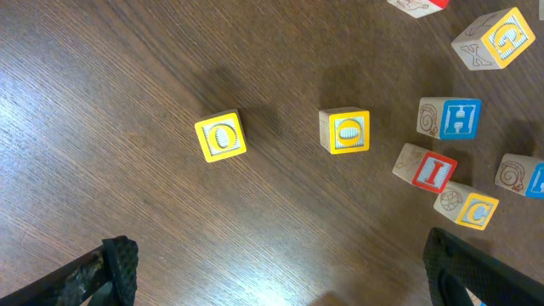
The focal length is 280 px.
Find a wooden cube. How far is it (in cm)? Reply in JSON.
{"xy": [494, 41], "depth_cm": 19.5}
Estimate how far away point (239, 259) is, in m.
0.258
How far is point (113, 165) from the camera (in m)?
0.227
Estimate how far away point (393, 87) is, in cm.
23.2
